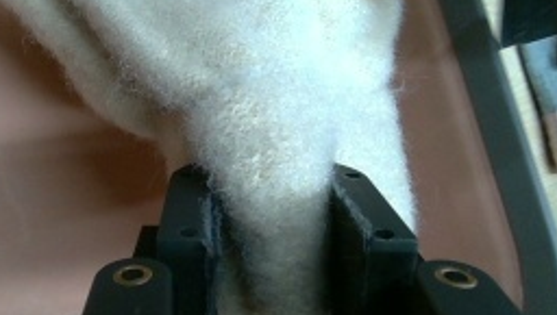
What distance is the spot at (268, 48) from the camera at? 90 millimeters
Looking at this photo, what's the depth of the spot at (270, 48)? 91 millimeters
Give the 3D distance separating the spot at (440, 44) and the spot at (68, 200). 132 millimeters
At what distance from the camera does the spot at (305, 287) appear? 90 millimeters
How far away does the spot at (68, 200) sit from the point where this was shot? 148 millimeters
